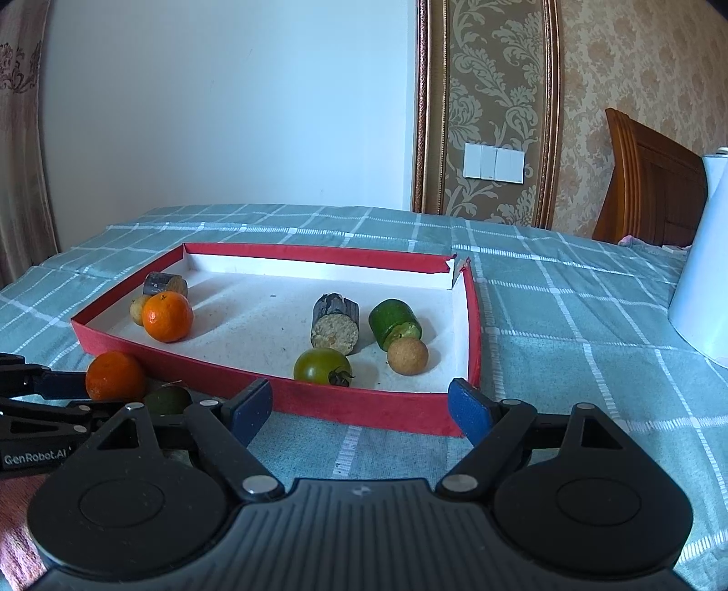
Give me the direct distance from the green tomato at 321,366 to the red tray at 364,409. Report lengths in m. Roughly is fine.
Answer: 0.03 m
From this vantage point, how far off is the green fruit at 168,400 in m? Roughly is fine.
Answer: 0.16 m
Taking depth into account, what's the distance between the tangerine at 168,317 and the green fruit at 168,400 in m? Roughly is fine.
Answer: 0.09 m
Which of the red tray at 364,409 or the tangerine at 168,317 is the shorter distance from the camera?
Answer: the red tray
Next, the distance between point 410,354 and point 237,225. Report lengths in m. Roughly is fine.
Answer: 0.42 m
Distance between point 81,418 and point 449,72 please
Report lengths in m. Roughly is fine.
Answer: 0.88 m
